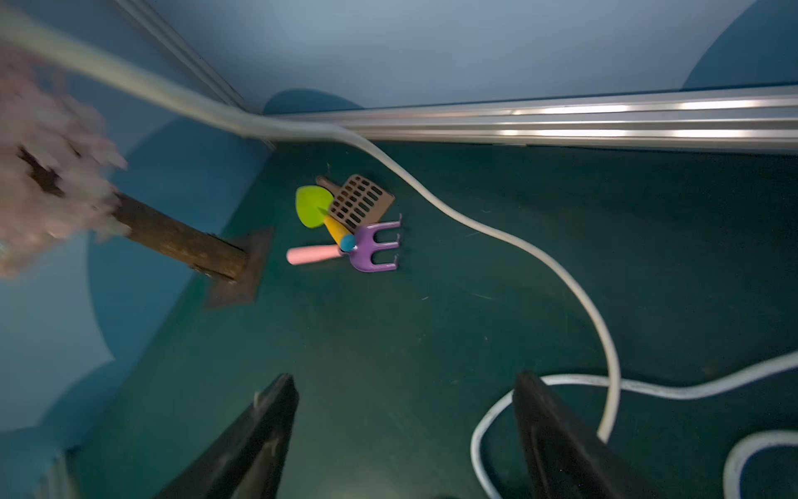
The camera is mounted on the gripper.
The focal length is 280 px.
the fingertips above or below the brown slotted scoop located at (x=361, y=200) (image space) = below
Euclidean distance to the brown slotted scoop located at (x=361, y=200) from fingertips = 380 mm
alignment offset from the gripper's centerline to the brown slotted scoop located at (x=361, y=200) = 66 mm left, then 69 mm down
